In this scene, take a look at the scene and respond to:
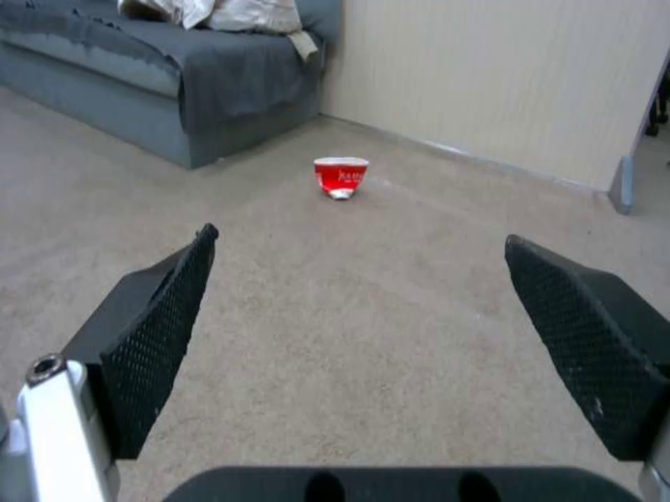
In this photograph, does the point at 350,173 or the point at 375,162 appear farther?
the point at 375,162

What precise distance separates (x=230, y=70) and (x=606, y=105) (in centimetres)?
122.5

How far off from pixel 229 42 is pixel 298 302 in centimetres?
73.1

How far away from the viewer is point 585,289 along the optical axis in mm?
83

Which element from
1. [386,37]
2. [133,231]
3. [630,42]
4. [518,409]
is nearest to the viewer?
[518,409]

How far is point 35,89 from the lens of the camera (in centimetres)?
141.1

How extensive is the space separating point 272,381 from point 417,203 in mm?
655

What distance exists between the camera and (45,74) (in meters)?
1.325

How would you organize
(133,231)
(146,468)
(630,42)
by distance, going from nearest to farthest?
(146,468) < (133,231) < (630,42)

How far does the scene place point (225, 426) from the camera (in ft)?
1.519

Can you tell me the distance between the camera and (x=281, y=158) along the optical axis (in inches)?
47.04

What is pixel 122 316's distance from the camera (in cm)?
7.8

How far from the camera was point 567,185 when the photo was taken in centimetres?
122.9

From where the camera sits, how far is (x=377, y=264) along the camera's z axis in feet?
2.538

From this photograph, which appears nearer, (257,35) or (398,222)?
(398,222)

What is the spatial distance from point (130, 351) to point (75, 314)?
0.676 m

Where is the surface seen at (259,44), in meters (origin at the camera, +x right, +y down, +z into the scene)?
(-0.258, -0.530, 1.132)

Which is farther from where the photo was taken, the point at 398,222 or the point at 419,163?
the point at 419,163

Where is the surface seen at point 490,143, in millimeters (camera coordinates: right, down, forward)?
(595, -322, 1312)

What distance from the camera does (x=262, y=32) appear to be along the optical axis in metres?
1.190

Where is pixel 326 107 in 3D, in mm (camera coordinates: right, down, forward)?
(-46, -516, 1581)

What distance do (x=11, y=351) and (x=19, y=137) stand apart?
96.5 cm

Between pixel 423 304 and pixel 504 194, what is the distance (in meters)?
0.624
